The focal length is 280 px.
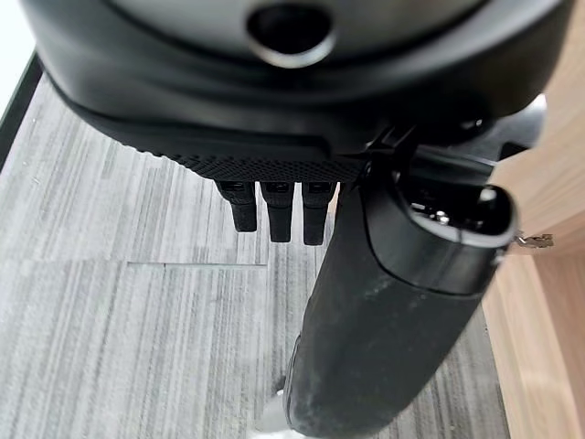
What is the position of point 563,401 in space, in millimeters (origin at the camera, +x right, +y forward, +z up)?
(512, 541, -344)

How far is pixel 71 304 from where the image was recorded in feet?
2.022

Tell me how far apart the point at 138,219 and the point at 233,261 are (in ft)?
0.882

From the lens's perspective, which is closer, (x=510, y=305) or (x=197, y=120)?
(x=197, y=120)

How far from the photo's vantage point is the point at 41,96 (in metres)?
0.784

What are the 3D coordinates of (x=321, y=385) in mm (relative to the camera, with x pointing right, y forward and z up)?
(5, 81, -46)

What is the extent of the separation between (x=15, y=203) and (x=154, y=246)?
38.2cm

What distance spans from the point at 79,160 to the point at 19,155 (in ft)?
0.485

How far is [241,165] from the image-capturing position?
0.084m

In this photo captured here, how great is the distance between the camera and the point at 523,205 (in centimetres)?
46.4

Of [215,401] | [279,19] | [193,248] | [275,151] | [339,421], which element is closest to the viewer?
[279,19]

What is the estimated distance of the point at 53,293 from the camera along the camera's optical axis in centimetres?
62.3

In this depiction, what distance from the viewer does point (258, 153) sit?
2.47 inches

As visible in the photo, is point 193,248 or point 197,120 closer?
point 197,120

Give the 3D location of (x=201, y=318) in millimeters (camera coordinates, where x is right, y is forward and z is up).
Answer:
(-234, 623, -202)

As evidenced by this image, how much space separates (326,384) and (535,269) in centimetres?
76.3

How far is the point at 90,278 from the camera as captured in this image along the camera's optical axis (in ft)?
2.100

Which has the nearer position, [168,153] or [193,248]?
[168,153]

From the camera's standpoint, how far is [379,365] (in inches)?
2.80

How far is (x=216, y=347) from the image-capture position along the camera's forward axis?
60.3 centimetres

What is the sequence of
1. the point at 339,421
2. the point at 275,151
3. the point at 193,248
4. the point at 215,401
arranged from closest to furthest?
the point at 275,151
the point at 339,421
the point at 215,401
the point at 193,248

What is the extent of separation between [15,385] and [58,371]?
0.283 feet

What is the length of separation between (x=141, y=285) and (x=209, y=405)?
0.303m
